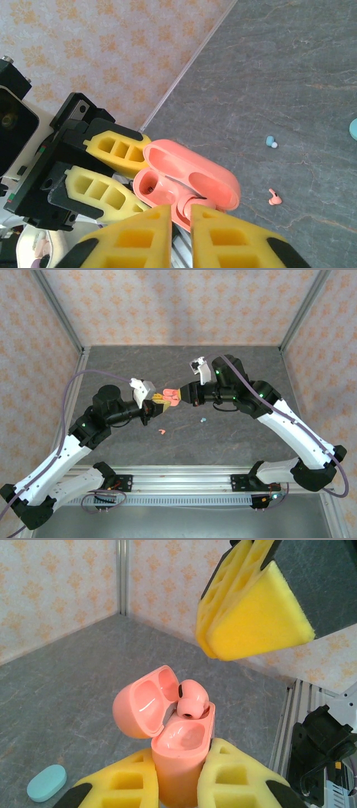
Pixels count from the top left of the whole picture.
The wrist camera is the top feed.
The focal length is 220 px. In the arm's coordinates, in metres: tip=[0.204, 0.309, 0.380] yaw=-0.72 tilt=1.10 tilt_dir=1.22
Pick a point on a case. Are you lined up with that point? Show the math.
Case: at (192, 179)
Spot straight below the gripper: (313, 246)
Gap right in the picture ~ -0.006 m
Gap up in the picture ~ 0.022 m
Picture right, in the arm's axes = (cos(yaw), sin(yaw)) = (cos(-0.72), sin(-0.72)) = (0.752, -0.659)
Picture up, in the arm's axes = (-sin(yaw), cos(yaw)) = (0.659, 0.752)
Move = gap right * picture right + gap up * picture up = -0.006 * (0.752, -0.659) + 0.022 * (0.659, 0.752) = (0.010, 0.020) m
New position = tip + move = (0.204, 0.309) + (0.010, 0.020) = (0.214, 0.329) m
Length of the move = sqrt(0.010**2 + 0.020**2) = 0.022 m
Lined up (within 0.02 m)? 0.022 >= 0.02, so no
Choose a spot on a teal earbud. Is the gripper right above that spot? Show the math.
Teal earbud: at (271, 141)
Spot straight below the gripper: (313, 246)
Gap right in the picture ~ -0.023 m
Gap up in the picture ~ 0.191 m
Picture right, in the arm's axes = (cos(yaw), sin(yaw)) = (cos(-0.72), sin(-0.72)) = (0.752, -0.659)
Picture up, in the arm's axes = (-sin(yaw), cos(yaw)) = (0.659, 0.752)
Move = gap right * picture right + gap up * picture up = -0.023 * (0.752, -0.659) + 0.191 * (0.659, 0.752) = (0.109, 0.159) m
New position = tip + move = (0.204, 0.309) + (0.109, 0.159) = (0.313, 0.468) m
Length of the move = sqrt(0.109**2 + 0.159**2) = 0.193 m
Lined up (within 0.02 m)? 0.193 >= 0.02, so no
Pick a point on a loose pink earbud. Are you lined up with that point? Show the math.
Loose pink earbud: at (273, 197)
Spot straight below the gripper: (313, 246)
Gap right in the picture ~ -0.041 m
Gap up in the picture ~ 0.083 m
Picture right, in the arm's axes = (cos(yaw), sin(yaw)) = (cos(-0.72), sin(-0.72)) = (0.752, -0.659)
Picture up, in the arm's axes = (-sin(yaw), cos(yaw)) = (0.659, 0.752)
Move = gap right * picture right + gap up * picture up = -0.041 * (0.752, -0.659) + 0.083 * (0.659, 0.752) = (0.024, 0.089) m
New position = tip + move = (0.204, 0.309) + (0.024, 0.089) = (0.228, 0.398) m
Length of the move = sqrt(0.024**2 + 0.089**2) = 0.092 m
Lined up (within 0.02 m)? 0.092 >= 0.02, so no
